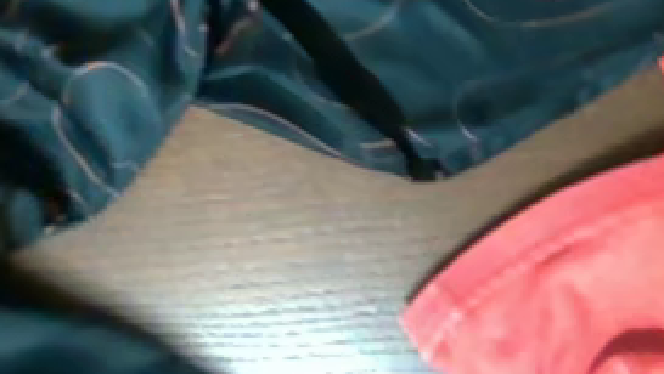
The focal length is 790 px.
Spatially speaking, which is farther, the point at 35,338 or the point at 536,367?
the point at 35,338

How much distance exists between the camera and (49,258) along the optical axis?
31.1cm

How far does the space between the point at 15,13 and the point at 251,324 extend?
0.467ft

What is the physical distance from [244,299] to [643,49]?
0.558 ft

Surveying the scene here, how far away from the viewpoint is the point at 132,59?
0.976ft

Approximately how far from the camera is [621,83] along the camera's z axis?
272 millimetres

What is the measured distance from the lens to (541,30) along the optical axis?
0.894 ft

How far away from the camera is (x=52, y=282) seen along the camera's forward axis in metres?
0.311

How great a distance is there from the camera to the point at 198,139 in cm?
29.8

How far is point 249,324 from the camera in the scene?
0.985 ft

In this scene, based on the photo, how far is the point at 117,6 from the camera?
0.976 feet

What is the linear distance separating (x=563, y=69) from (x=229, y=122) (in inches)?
4.77

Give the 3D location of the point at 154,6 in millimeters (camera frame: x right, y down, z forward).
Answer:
(-62, -64, 295)

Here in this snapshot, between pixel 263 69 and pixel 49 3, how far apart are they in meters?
0.082

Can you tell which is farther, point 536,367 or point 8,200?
point 8,200

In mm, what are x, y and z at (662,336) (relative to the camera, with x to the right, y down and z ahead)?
(112, 50, 254)

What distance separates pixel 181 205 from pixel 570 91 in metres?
0.148

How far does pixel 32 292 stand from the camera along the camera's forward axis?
0.312 metres

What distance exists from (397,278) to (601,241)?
2.97 inches

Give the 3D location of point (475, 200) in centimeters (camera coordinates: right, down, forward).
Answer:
(5.3, 0.5, 28.3)
